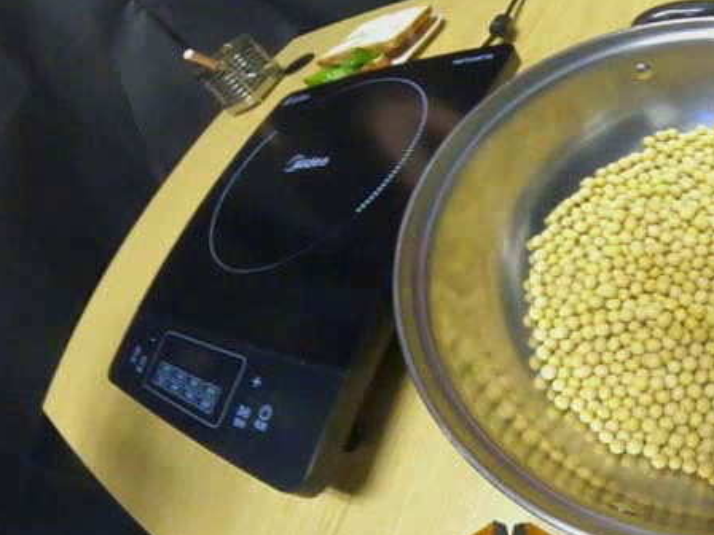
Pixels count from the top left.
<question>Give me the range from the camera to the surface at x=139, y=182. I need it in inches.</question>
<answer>43.7 inches</answer>
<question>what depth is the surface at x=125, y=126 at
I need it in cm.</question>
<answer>109.9 centimeters</answer>
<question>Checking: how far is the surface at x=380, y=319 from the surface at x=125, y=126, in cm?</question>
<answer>109.9 centimeters</answer>
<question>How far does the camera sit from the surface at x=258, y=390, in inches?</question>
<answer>10.5 inches</answer>
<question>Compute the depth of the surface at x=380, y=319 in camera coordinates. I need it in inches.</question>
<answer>9.8 inches</answer>
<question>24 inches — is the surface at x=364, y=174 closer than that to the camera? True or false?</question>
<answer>True</answer>
